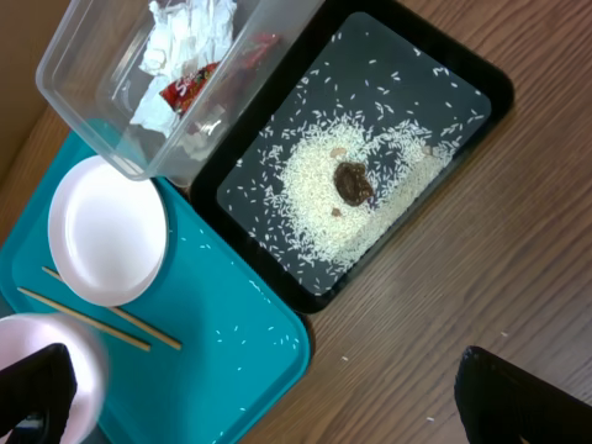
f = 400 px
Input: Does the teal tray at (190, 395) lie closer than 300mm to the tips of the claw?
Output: no
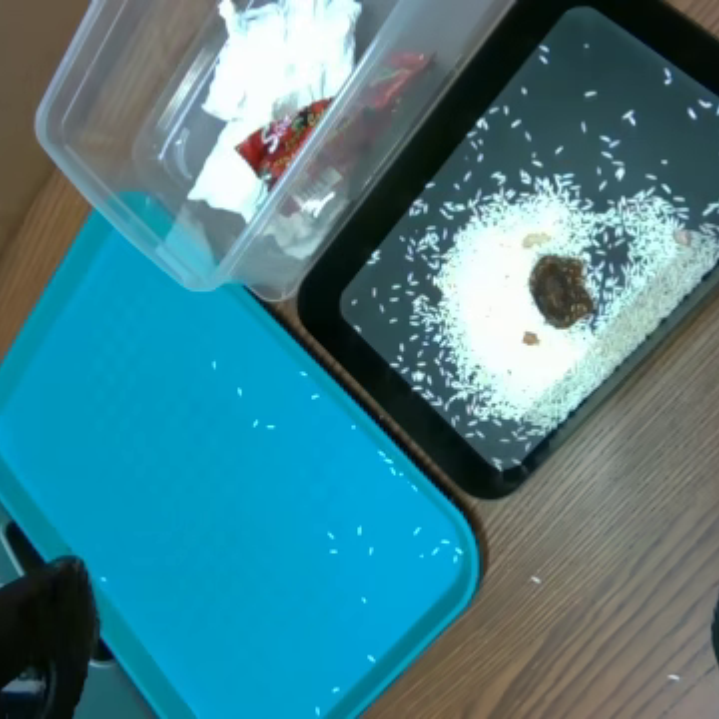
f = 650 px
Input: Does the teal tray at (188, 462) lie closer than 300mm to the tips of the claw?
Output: no
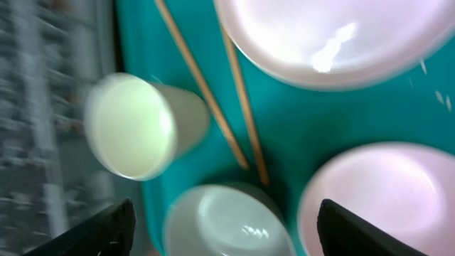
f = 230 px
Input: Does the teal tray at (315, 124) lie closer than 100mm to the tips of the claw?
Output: no
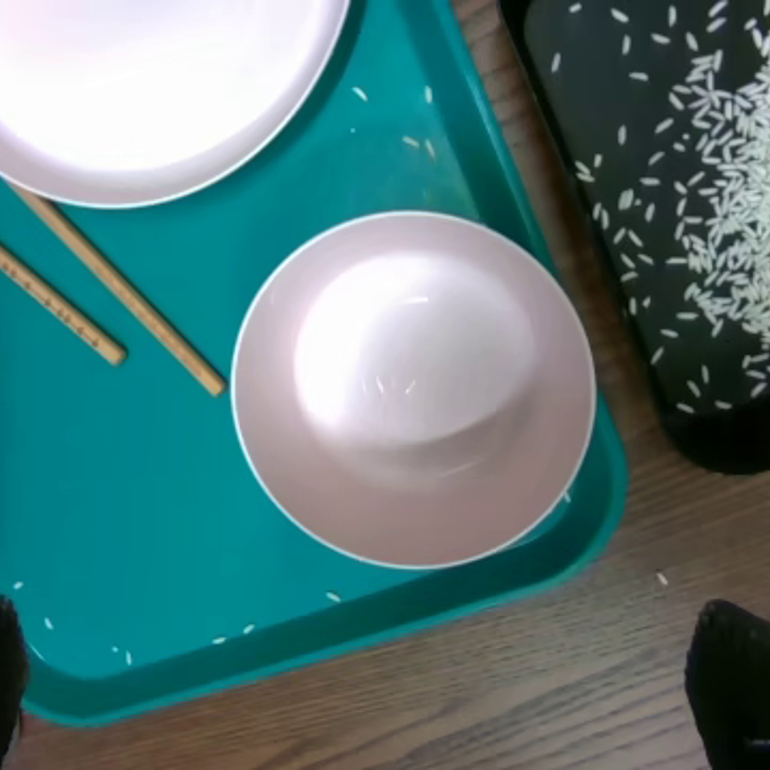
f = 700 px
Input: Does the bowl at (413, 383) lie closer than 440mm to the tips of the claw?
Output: yes
